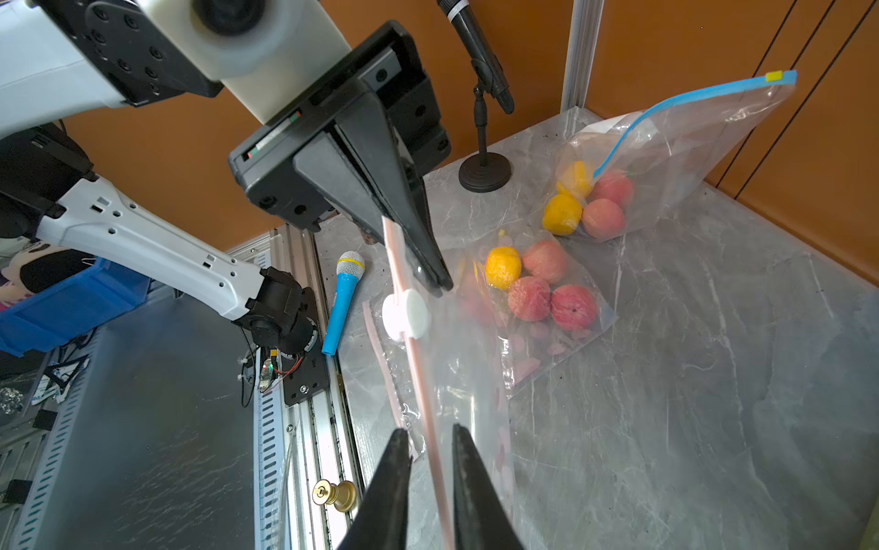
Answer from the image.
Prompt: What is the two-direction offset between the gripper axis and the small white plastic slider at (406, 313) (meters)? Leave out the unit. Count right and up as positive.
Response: [-0.009, 0.029]

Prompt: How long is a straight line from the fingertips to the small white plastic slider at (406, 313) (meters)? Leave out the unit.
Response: 0.038

